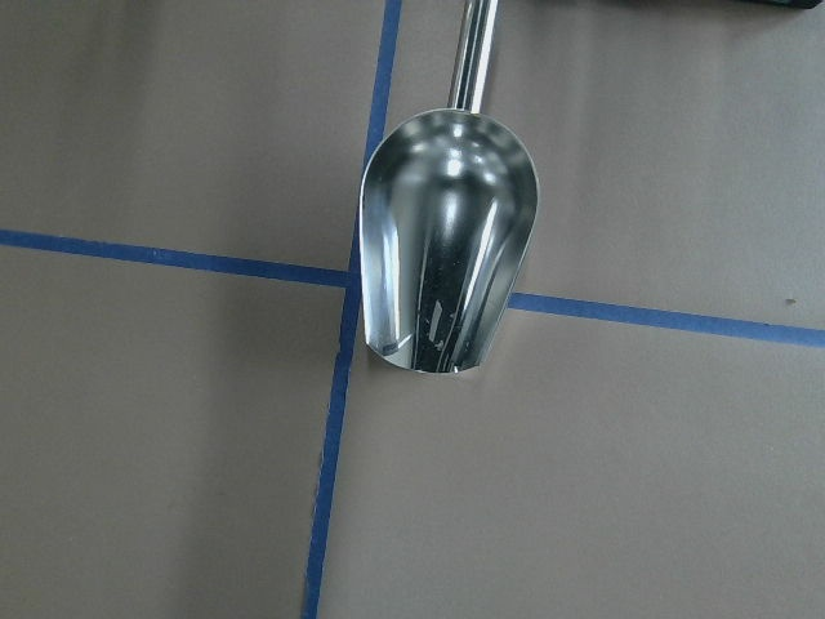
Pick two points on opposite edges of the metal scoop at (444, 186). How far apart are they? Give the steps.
Physical size ≈ 9.5 cm
Opposite edges: (361, 186), (536, 186)
Apparent size = 536 − 361 = 175 px
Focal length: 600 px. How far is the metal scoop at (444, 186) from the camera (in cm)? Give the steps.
Depth = focal length × physical size / apparent size = 600 × 9.5 / 175 = 32.6 cm
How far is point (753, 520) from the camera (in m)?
0.345
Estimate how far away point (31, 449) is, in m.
0.367
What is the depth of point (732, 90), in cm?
36.1
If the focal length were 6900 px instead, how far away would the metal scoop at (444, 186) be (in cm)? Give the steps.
Depth = focal length × physical size / apparent size = 6900 × 9.5 / 175 = 374.6 cm
